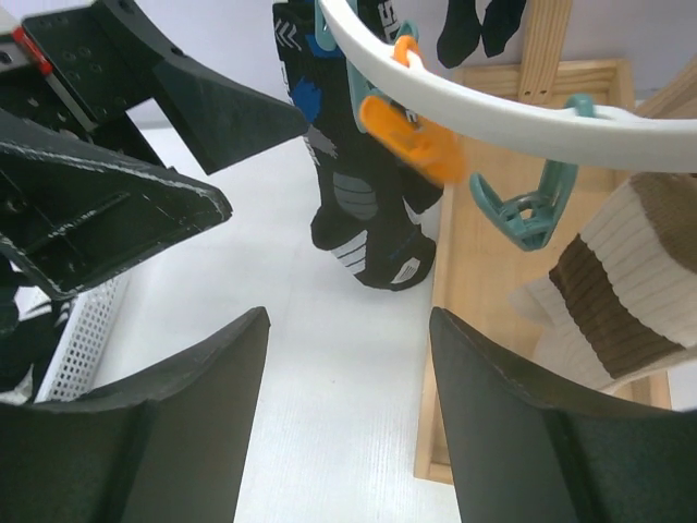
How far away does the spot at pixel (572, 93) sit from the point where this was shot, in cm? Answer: Approx. 62.7 cm.
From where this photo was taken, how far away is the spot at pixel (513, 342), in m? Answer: Approx. 0.508 m.
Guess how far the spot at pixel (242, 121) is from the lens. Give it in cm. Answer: Approx. 23.3 cm.
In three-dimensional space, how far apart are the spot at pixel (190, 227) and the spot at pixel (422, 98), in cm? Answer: Approx. 9.8 cm.
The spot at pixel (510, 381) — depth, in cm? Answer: Approx. 8.1 cm.
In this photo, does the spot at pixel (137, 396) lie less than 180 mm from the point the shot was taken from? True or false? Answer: True.
